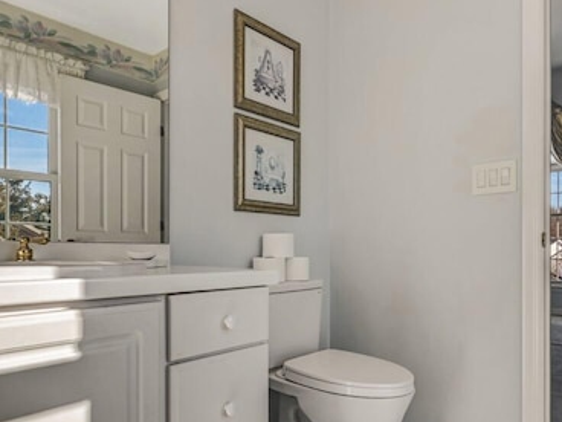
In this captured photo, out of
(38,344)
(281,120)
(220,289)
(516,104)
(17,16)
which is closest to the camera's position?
(38,344)

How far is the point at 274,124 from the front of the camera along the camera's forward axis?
211cm

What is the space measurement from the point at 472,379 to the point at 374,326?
0.50 meters

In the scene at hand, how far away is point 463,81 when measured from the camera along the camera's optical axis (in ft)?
6.15

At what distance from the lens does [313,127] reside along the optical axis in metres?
2.33

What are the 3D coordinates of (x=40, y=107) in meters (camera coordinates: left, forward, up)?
(0.74, 1.44, 0.32)

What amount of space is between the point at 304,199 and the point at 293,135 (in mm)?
320

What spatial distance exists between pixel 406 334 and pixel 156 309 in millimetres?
1325

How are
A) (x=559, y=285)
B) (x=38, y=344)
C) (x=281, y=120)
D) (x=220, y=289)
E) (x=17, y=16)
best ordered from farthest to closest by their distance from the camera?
(x=559, y=285)
(x=281, y=120)
(x=17, y=16)
(x=220, y=289)
(x=38, y=344)

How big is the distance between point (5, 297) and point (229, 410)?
0.64 meters

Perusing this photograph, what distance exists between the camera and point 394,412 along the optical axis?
1.44 m

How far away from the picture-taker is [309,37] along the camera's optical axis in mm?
2321

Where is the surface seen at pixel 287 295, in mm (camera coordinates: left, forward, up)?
(-33, 1778, -338)

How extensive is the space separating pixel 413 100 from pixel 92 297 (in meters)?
1.64

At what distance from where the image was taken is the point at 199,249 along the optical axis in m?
1.81

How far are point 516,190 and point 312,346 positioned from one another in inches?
40.5

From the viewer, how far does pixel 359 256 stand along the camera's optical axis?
2219mm

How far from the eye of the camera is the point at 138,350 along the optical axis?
1.00 m

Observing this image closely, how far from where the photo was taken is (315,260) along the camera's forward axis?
2.29 m

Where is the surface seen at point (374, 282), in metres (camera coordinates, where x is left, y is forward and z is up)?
(-0.46, 2.15, -0.35)

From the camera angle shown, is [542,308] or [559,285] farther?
[559,285]

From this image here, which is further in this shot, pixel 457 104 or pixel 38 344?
pixel 457 104

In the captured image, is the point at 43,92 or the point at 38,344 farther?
the point at 43,92
